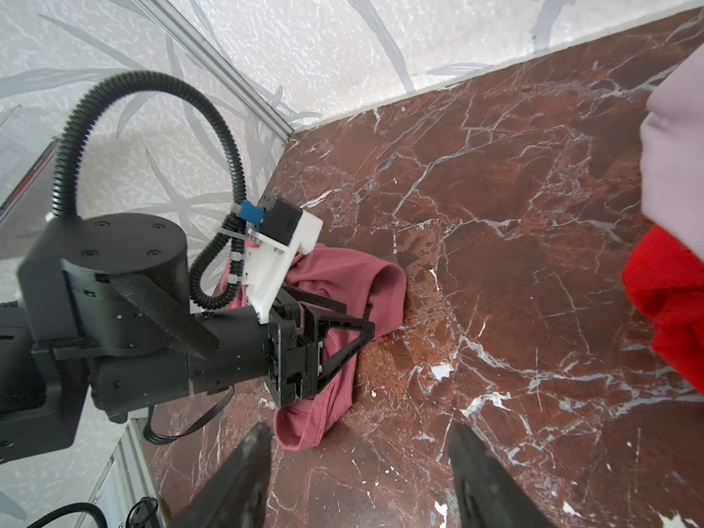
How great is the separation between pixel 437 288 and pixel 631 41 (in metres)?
0.30

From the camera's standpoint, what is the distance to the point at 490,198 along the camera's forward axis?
323 millimetres

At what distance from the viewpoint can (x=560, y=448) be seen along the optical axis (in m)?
0.21

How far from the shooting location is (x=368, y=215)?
0.44 metres

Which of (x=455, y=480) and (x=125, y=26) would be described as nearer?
(x=455, y=480)

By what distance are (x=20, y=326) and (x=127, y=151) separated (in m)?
0.54

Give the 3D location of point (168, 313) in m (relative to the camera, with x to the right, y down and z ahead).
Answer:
(-0.102, 0.026, 0.167)

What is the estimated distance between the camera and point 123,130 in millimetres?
591

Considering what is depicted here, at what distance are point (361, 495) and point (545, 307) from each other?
231 mm

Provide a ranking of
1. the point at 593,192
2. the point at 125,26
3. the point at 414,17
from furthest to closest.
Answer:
the point at 125,26 → the point at 414,17 → the point at 593,192

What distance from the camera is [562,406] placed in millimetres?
215

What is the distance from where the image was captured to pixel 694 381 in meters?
0.16

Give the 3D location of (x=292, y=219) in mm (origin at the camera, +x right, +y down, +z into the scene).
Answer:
(-47, -33, 237)

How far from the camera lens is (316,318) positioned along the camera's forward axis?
0.23 metres

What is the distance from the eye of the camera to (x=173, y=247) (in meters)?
0.17

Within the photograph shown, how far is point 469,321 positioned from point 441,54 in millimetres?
389

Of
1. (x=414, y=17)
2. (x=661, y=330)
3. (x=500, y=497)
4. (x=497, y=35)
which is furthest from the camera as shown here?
(x=414, y=17)

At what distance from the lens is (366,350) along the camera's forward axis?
344mm

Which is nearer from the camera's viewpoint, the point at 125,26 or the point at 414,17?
the point at 414,17

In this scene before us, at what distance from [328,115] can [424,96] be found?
0.29 meters

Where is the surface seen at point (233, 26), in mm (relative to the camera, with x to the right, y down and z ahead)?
(-228, -426, 577)

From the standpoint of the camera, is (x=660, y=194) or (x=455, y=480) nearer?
(x=455, y=480)

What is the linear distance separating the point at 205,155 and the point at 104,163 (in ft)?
0.62
